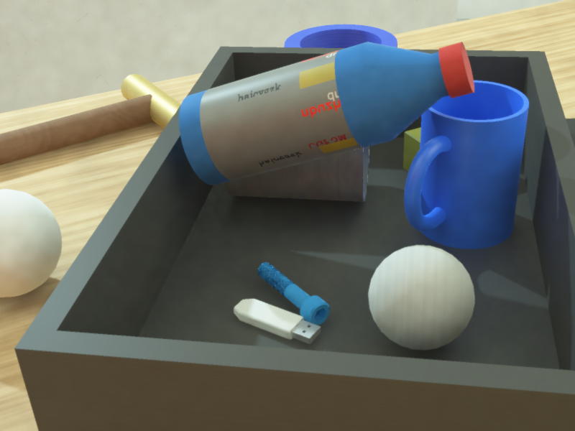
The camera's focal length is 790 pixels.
Operator: What's the straight distance from the bolt @ 295,294 over to the hammer @ 92,121? A rough figure will do.
Robot: 0.30 m.
Operator: Tell me: the hammer @ 92,121 or the ball @ 421,297, which is nearer the camera?
Robot: The ball.
Operator: What is the distance between the camera and the USB stick @ 276,320? A rough figure will do.
Robot: 0.45 m.
Operator: Compute the norm of the vector from the ball @ 421,297 to the USB stick @ 276,320. A rough figure will do.
Robot: 0.09 m.
